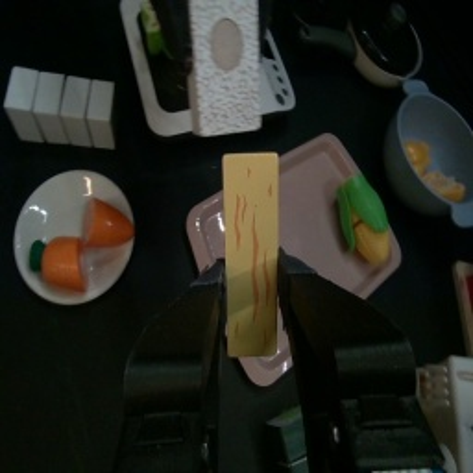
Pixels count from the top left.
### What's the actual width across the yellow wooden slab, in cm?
2.3

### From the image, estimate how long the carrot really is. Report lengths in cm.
4.6

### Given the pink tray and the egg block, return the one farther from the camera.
pink tray

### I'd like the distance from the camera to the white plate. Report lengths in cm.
28.5

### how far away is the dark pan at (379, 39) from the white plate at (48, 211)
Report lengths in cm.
48.6

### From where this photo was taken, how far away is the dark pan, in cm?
44.6

